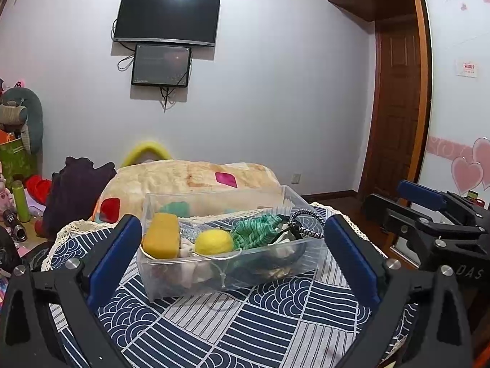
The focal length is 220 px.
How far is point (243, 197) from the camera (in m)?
0.391
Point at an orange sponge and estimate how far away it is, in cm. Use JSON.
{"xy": [160, 239], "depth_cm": 21.3}
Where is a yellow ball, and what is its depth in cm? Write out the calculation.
Position in the image: (213, 243)
Opposite edges: (194, 245), (232, 238)
Apparent span = √((232 − 194)² + (245 − 238)²) = 39 px
Real span ≈ 4.6 cm
Distance = focal length × real span ÷ apparent span = 220 × 4.6 ÷ 39 = 25.9 cm
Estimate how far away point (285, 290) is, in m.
0.244
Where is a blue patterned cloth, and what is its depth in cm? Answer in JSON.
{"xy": [233, 332], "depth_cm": 18.6}
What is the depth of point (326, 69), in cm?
180.9
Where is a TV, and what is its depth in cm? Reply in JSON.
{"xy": [166, 16], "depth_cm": 127.4}
